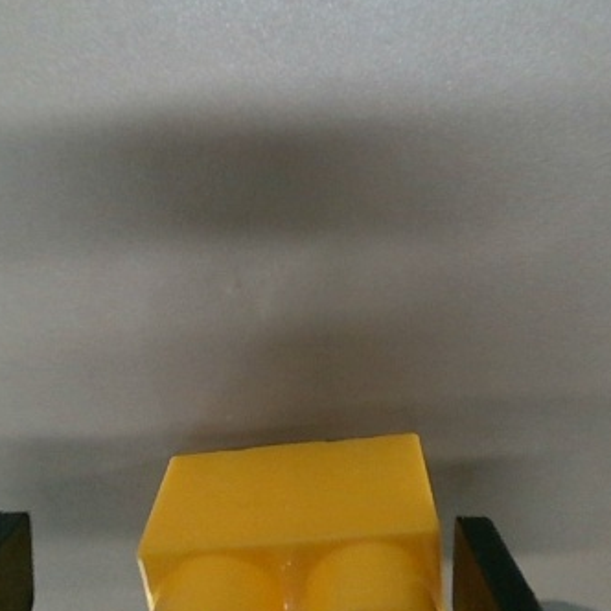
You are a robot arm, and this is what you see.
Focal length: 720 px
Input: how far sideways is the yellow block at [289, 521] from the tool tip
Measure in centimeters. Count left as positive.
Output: -1.0
